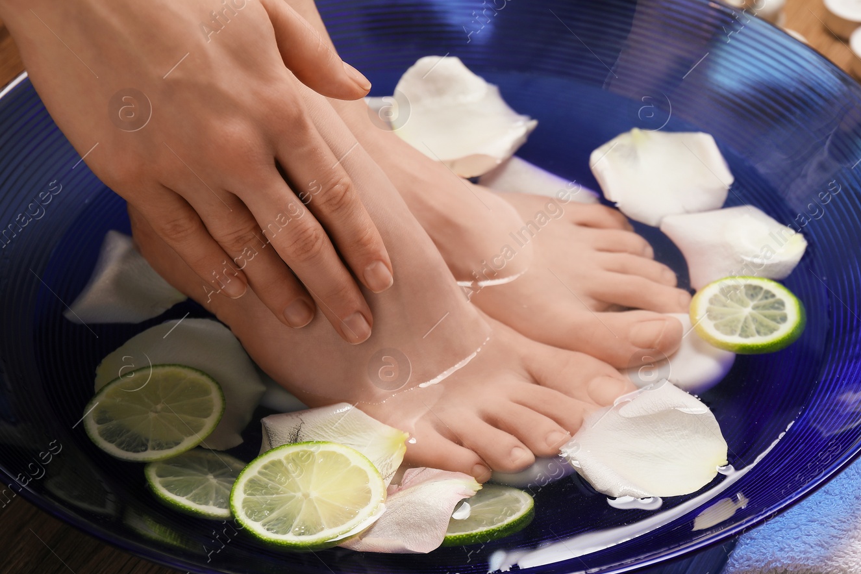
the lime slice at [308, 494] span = 0.049 m.
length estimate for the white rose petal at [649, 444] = 0.053 m.
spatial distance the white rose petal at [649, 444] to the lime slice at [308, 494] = 0.115 m.
